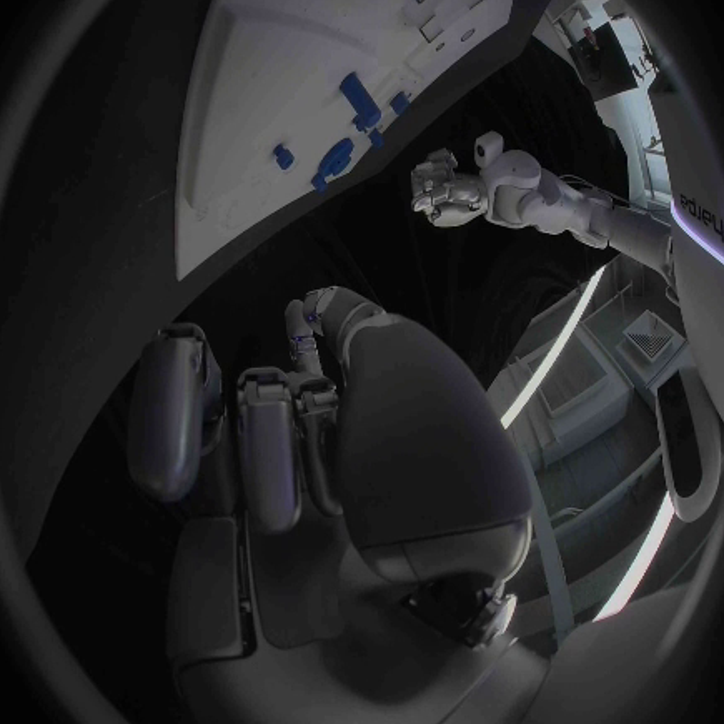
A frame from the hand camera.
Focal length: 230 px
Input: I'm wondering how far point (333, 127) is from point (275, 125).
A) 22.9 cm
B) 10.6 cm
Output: B)
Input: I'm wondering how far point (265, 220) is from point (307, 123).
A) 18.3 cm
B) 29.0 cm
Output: A)
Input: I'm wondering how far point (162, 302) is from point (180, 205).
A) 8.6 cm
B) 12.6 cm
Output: B)
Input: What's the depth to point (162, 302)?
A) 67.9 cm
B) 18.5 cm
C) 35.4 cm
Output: B)
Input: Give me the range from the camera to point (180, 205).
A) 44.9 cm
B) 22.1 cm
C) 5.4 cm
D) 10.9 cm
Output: D)
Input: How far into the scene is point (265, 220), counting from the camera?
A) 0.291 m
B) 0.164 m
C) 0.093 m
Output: A)
